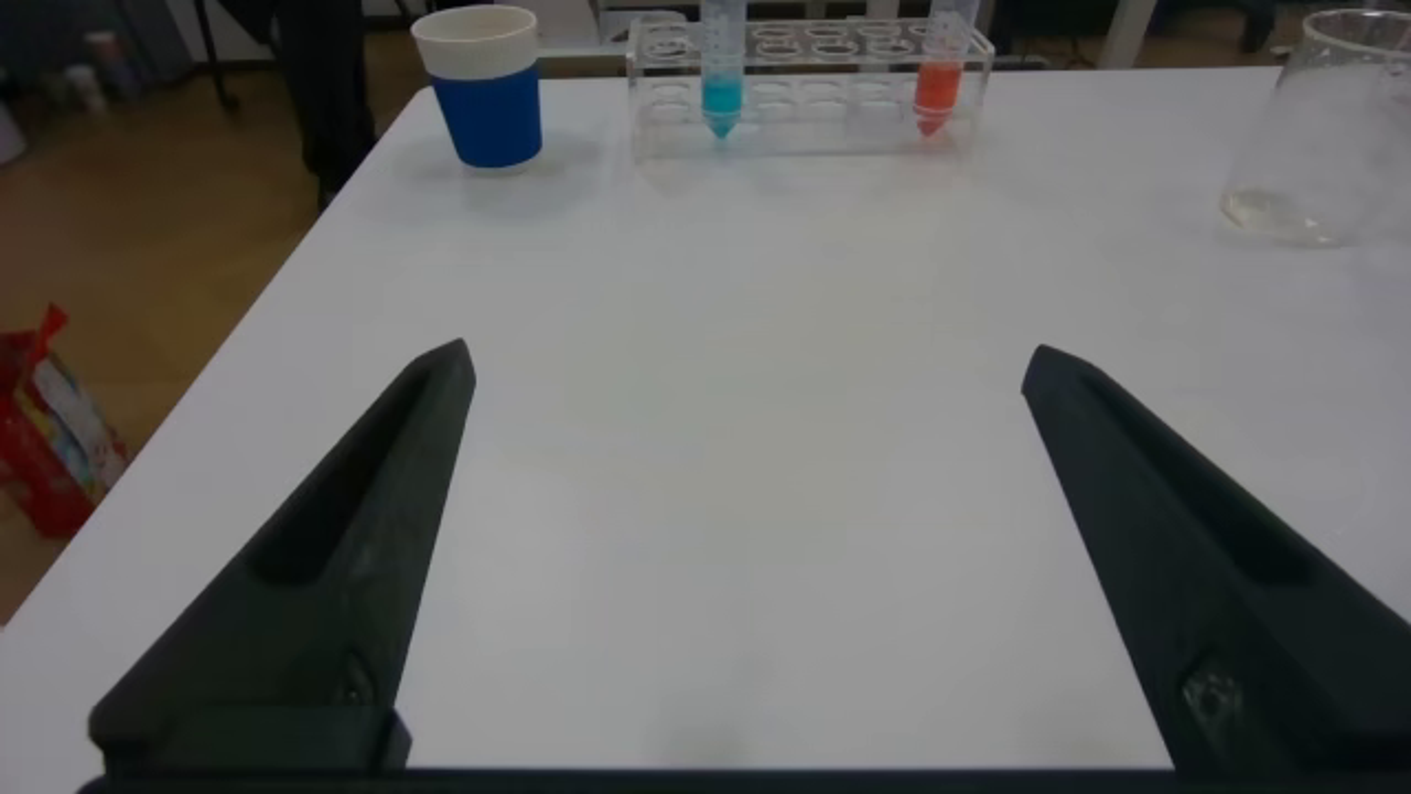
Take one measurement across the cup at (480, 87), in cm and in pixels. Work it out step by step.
Actual size ≈ 6.3 cm
Opposite edges: (435, 89), (536, 85)
Size in pixels = sqrt((536 - 435)^2 + (89 - 85)^2) = 101 px
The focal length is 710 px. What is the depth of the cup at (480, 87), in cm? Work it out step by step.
Distance from the camera = focal length * actual size / size in pixels = 710 * 6.3 / 101 = 44.3 cm
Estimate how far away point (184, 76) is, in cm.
271.4
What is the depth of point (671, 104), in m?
0.551
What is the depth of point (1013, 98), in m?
0.575
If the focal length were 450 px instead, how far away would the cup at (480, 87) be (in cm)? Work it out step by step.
Distance from the camera = focal length * actual size / size in pixels = 450 * 6.3 / 101 = 28.1 cm
